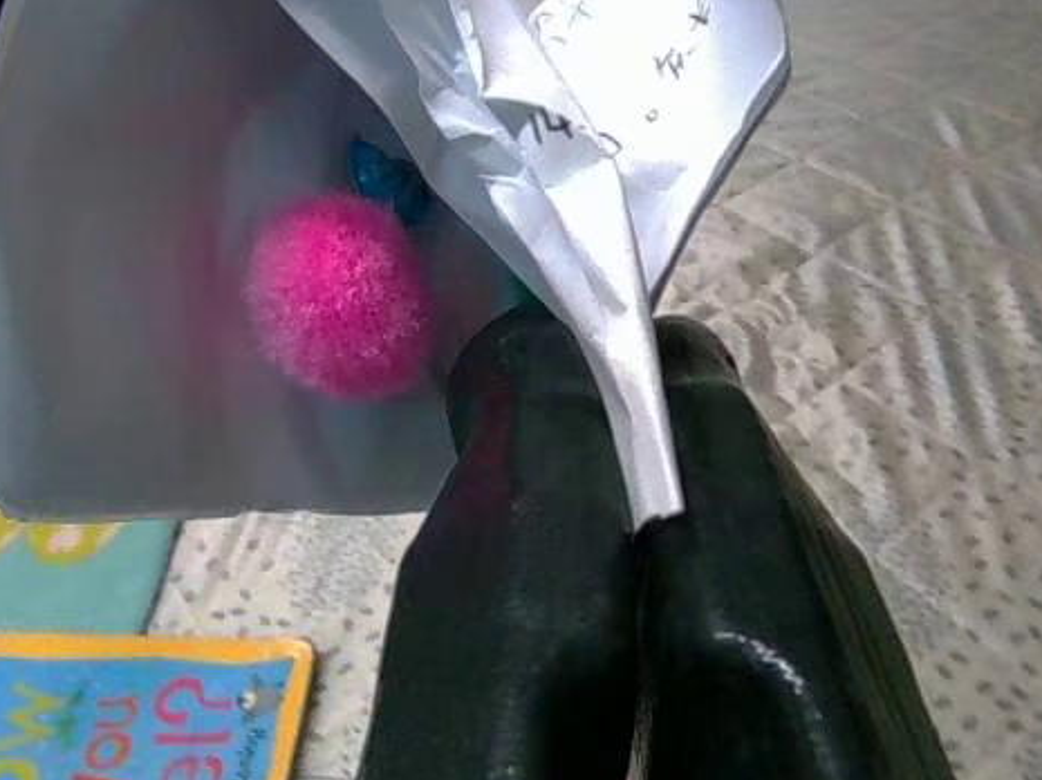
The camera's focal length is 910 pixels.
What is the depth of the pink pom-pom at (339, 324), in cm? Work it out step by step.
Actual size ≈ 2.4 cm
Edges: (331, 195), (345, 397)
Size in pixels = √((345 − 331)² + (397 − 195)²) = 202 px
Depth = focal length × actual size ÷ size in pixels = 910 × 2.4 ÷ 202 = 10.8 cm
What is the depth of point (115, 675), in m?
0.45
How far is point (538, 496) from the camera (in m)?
0.06
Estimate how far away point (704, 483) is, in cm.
6.5
